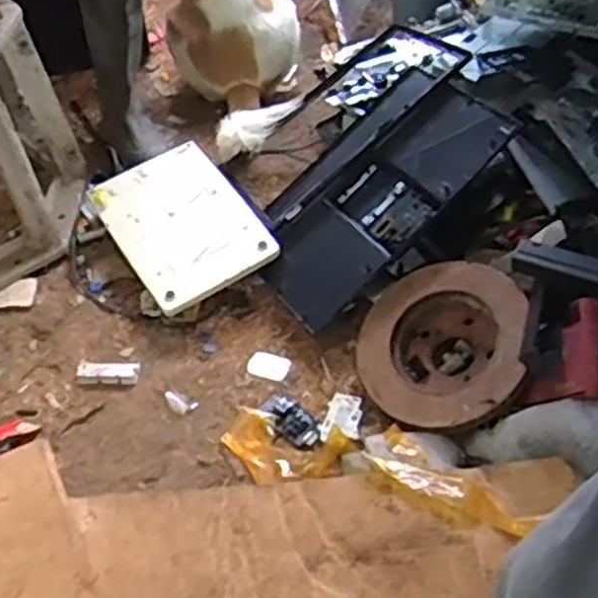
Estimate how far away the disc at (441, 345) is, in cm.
107.5
